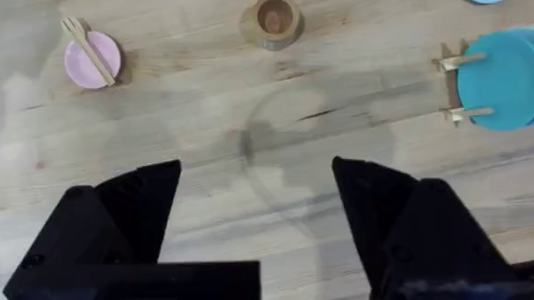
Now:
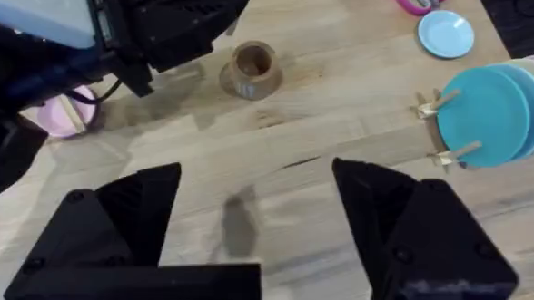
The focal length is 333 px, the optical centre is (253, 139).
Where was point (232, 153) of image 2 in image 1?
[253, 105]
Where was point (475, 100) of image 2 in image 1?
[498, 65]
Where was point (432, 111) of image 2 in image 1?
[454, 66]
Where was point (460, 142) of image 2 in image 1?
[475, 101]
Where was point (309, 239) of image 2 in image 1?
[320, 184]
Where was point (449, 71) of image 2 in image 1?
[483, 18]
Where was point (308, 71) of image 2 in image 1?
[331, 17]
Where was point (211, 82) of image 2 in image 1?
[232, 31]
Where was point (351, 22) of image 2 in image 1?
out of view
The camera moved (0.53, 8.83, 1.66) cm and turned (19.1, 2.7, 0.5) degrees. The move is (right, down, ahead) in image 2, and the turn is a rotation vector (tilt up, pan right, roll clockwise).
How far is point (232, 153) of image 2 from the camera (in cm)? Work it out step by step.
Same point in image 1: (253, 105)
Lens distortion: small
Corrected for the turn = (253, 105) rotated by (-19.1, -2.7, -0.5) degrees = (237, 218)
Shift in y = 218 − 153 = 65 px
Pixels from centre = 218 − 139 = 79 px
Depth = (focal length × move down − pixels from centre × move ahead) ÷ shift = (333 × 8.83 − 79 × 1.66) ÷ 65 = (2940.39 − 131.14) ÷ 65 = 2809.25 ÷ 65 = 43.2 cm
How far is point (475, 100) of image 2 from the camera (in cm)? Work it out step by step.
Same point in image 1: (498, 65)
Lens distortion: small
Corrected for the turn = (498, 65) rotated by (-19.1, -2.7, -0.5) degrees = (470, 176)
Shift in y = 176 − 100 = 76 px
Pixels from centre = 176 − 139 = 37 px
Depth = (focal length × move down − pixels from centre × move ahead) ÷ shift = (333 × 8.83 − 37 × 1.66) ÷ 76 = (2940.39 − 61.42) ÷ 76 = 2878.97 ÷ 76 = 37.9 cm
